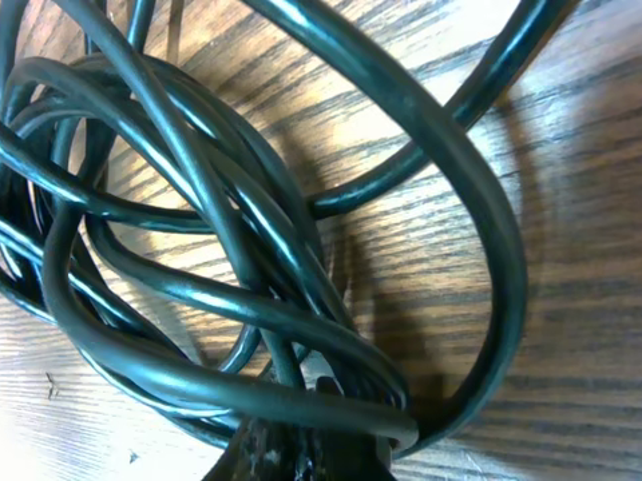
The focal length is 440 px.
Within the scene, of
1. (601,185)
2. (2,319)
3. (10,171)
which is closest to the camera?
(601,185)

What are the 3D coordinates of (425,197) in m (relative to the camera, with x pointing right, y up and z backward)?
(0.018, 0.008, -0.076)

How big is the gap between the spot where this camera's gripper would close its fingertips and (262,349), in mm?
22

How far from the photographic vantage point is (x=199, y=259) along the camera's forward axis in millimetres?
118

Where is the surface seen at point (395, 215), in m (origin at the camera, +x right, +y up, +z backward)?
(0.014, 0.005, -0.081)

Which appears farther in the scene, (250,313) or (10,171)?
(10,171)

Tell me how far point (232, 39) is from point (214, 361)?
0.288 ft

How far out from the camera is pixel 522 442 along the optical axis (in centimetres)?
8.0

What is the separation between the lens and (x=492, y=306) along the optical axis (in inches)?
2.72

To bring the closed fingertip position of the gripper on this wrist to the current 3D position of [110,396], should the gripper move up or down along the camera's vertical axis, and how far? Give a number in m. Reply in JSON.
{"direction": "down", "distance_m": 0.031}

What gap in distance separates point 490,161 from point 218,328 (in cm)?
8.6

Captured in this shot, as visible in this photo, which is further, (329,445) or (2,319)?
(2,319)

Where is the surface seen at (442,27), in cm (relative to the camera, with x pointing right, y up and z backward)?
(1.9, 3.3, -6.7)

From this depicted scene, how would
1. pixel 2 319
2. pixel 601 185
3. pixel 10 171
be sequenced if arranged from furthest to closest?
pixel 2 319
pixel 10 171
pixel 601 185

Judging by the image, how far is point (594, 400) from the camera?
70 millimetres

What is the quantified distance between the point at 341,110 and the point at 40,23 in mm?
109

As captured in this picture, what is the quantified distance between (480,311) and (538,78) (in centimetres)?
3.9

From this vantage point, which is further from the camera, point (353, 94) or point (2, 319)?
point (2, 319)

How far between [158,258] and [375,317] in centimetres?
7.2

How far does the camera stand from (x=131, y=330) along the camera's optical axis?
0.111 meters

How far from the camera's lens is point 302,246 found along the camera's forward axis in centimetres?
6.9

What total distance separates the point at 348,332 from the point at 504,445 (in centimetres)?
4.0

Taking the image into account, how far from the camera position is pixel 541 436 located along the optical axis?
0.254 feet

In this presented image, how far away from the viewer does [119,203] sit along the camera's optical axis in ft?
0.285

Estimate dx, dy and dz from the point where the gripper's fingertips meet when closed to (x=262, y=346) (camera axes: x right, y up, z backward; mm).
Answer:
(-12, 7, -16)

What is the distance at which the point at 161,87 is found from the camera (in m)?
0.065

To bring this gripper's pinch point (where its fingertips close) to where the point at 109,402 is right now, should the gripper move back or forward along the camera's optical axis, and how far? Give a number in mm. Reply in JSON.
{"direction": "forward", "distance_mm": 87}
